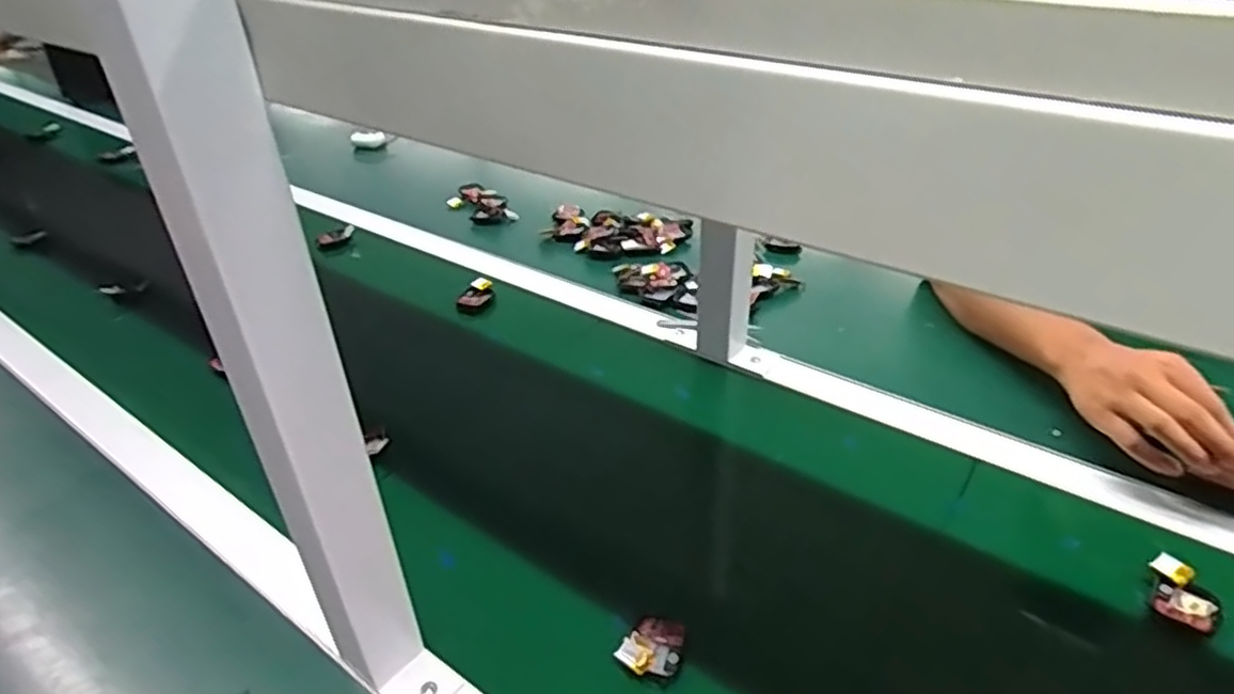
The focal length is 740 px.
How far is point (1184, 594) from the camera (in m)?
0.496
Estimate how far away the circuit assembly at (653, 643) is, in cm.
48.6
